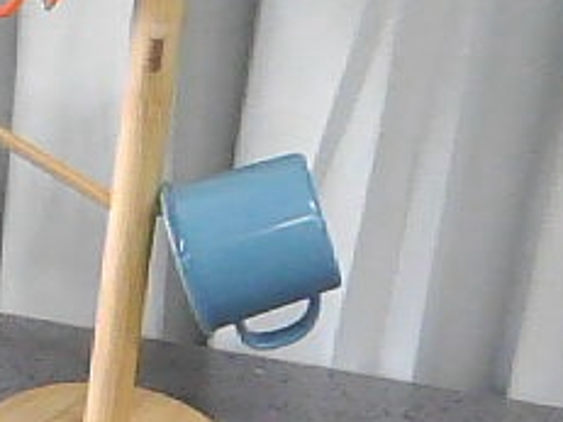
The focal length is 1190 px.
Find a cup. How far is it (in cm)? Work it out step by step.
Location: (244, 228)
Endpoints: (181, 277), (327, 238)
Apparent span = √((327 − 181)² + (277 − 238)²) = 151 px
Physical span ≈ 6.7 cm
Distance = focal length × physical span / apparent span = 1190 × 6.7 / 151 = 52.8 cm
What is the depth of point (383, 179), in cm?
67.3
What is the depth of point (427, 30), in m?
0.642
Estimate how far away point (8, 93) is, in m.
0.718
